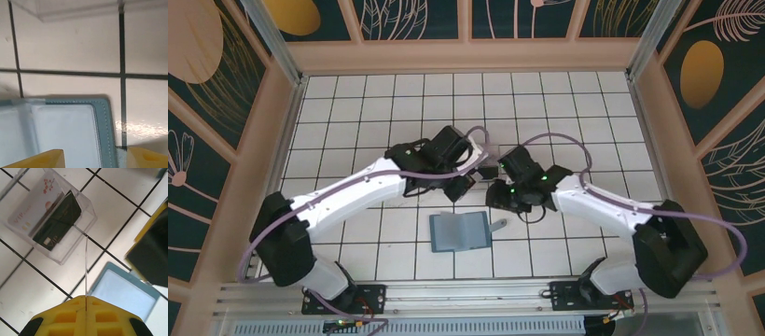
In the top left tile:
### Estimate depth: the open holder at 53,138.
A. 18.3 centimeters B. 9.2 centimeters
A

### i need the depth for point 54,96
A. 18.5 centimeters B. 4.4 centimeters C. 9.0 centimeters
A

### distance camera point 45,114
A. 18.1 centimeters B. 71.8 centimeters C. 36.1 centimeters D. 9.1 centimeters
A

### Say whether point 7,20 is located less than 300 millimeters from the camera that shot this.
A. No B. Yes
B

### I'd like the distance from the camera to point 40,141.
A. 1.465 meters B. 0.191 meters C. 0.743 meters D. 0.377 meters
B

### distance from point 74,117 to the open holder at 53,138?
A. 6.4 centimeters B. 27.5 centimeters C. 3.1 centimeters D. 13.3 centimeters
C

